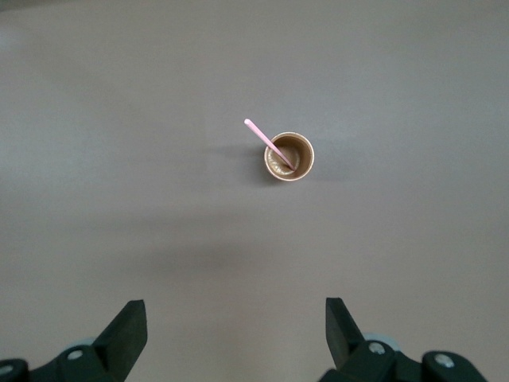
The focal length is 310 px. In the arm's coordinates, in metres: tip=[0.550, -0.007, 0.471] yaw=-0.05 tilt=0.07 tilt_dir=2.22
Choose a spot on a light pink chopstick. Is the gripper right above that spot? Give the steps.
Light pink chopstick: at (266, 139)
Spot straight below the gripper: (259, 206)
Error right in the image ≈ 0.016 m
Error up in the image ≈ 0.121 m
Image right, in the arm's axes = (cos(yaw), sin(yaw)) = (cos(-0.05), sin(-0.05)) = (0.999, -0.050)
Image up, in the arm's axes = (-sin(yaw), cos(yaw)) = (0.050, 0.999)
Move = error right * image right + error up * image up = 0.016 * (0.999, -0.050) + 0.121 * (0.050, 0.999) = (0.022, 0.120) m
Target = tip + move = (0.550, -0.007) + (0.022, 0.120) = (0.572, 0.113) m
Length of the move = sqrt(0.022^2 + 0.120^2) = 0.122 m
Lined up (within 0.02 m)? 0.122 >= 0.02, so no
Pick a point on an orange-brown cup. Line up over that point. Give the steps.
Orange-brown cup: at (296, 147)
Spot straight below the gripper: (259, 206)
Error right in the image ≈ 0.071 m
Error up in the image ≈ 0.115 m
Image right, in the arm's axes = (cos(yaw), sin(yaw)) = (cos(-0.05), sin(-0.05)) = (0.999, -0.050)
Image up, in the arm's axes = (-sin(yaw), cos(yaw)) = (0.050, 0.999)
Move = error right * image right + error up * image up = 0.071 * (0.999, -0.050) + 0.115 * (0.050, 0.999) = (0.077, 0.111) m
Target = tip + move = (0.550, -0.007) + (0.077, 0.111) = (0.627, 0.104) m
Length of the move = sqrt(0.077^2 + 0.111^2) = 0.135 m
Lined up before moving (within 0.02 m)? 0.135 >= 0.02, so no
